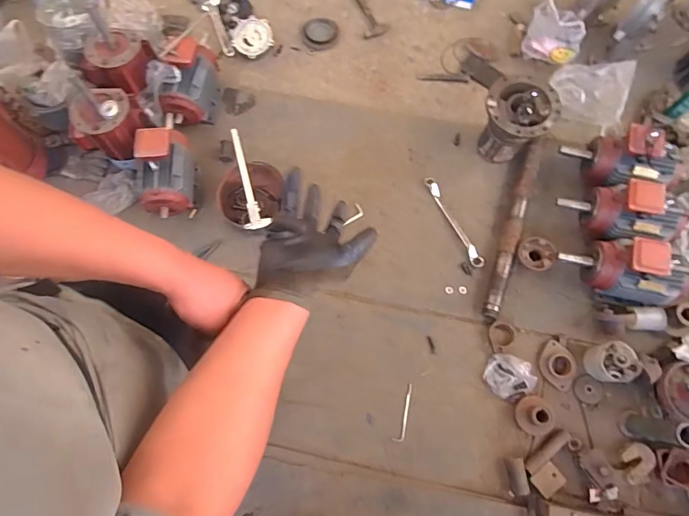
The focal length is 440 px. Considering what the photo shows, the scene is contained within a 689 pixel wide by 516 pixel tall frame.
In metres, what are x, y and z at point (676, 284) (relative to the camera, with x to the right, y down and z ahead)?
(0.994, 0.078, 1.347)

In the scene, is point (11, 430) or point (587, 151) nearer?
point (11, 430)

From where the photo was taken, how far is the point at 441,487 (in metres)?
1.316

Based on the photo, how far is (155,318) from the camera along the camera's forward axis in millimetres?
634

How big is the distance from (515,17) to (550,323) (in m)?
1.331

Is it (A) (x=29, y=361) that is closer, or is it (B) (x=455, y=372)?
(A) (x=29, y=361)

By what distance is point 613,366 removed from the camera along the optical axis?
1346 millimetres

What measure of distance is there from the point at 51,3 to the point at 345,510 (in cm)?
194.8

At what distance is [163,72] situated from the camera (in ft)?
4.952

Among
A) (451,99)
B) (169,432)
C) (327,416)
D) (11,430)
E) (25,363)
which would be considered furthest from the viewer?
(451,99)

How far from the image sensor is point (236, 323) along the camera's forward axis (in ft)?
1.540

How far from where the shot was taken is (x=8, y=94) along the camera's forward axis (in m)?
1.381

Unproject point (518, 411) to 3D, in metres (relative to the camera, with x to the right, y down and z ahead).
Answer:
(0.545, 0.484, 1.396)

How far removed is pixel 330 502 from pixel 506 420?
60.2 centimetres

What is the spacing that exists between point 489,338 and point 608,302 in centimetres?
42.7

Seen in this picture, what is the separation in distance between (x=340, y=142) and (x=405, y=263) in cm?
51.7

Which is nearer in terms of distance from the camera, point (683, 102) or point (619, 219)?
point (619, 219)

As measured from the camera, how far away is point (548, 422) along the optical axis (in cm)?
137.7

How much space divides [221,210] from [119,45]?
62.0 cm

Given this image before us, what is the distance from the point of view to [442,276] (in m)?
1.523

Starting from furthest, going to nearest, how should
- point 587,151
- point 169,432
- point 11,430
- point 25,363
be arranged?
point 587,151 → point 169,432 → point 25,363 → point 11,430

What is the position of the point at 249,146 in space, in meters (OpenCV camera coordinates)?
(-0.362, -0.422, 1.633)

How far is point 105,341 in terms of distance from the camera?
432 mm
